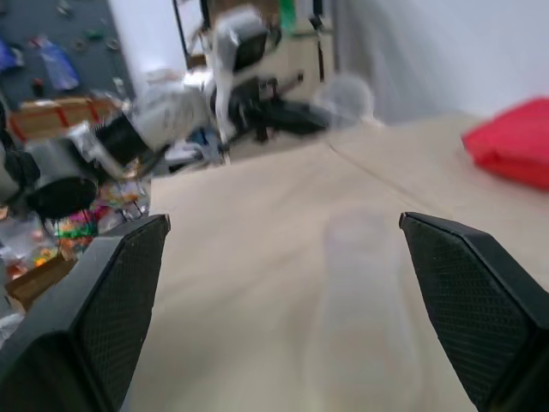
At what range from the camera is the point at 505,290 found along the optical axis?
0.061m

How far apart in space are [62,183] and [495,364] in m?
0.368

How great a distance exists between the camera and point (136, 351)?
0.077 m

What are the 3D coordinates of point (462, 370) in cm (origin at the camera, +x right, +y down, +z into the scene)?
(4.2, 3.6, 7.3)

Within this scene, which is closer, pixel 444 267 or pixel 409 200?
pixel 444 267

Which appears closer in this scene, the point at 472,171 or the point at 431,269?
the point at 431,269

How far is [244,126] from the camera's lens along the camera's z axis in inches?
13.37

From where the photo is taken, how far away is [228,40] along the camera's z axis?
28.9 cm

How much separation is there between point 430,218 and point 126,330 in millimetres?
80

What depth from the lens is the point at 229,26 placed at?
0.286 meters

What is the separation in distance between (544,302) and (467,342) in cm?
1.9

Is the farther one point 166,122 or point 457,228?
point 166,122

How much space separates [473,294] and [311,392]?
0.211 metres

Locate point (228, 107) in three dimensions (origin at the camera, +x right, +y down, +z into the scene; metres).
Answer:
(-0.041, -0.099, 0.341)

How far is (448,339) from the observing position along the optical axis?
0.078 metres

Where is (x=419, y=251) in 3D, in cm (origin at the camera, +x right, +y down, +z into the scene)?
(4.2, 1.3, 9.3)

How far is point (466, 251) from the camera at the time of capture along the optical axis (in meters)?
0.071

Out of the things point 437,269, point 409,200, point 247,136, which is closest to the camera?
point 437,269

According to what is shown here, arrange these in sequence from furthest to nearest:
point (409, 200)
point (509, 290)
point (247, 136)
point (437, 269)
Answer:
1. point (409, 200)
2. point (247, 136)
3. point (437, 269)
4. point (509, 290)

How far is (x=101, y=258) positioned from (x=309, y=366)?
0.237 meters

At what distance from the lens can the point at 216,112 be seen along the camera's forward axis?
364mm

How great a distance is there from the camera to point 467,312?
71 mm

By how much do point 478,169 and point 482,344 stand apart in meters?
0.587
